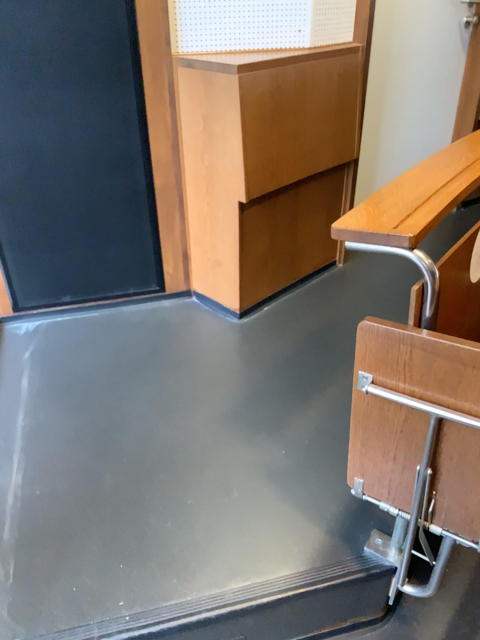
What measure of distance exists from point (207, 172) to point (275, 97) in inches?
13.0

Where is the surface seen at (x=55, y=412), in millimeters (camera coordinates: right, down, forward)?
(-559, 302, 1626)

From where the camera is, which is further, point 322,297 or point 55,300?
point 322,297

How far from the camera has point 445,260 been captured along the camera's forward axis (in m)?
1.03

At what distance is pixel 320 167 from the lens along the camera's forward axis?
2033 millimetres

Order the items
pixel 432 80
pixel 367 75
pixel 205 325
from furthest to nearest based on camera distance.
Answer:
pixel 432 80
pixel 367 75
pixel 205 325

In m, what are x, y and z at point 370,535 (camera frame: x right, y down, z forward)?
(0.30, 0.51, 1.24)

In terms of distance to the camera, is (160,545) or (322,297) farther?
(322,297)

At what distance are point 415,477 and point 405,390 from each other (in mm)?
184

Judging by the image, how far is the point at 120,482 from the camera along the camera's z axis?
1393mm

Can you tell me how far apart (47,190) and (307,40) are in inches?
40.9

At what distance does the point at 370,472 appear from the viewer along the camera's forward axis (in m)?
1.06

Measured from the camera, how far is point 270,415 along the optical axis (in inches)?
63.3

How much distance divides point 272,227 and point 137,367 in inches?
28.4

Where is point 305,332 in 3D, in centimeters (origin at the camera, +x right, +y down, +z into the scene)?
(24, 7, 199)

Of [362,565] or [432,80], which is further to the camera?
[432,80]

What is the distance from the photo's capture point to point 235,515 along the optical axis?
51.4 inches

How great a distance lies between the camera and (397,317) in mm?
2043

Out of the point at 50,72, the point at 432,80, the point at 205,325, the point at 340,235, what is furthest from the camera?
the point at 432,80

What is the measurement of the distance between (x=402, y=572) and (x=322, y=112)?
4.94 feet

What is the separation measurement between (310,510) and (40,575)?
634 millimetres

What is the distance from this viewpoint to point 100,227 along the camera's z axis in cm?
196

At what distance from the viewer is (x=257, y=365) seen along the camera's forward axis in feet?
5.97
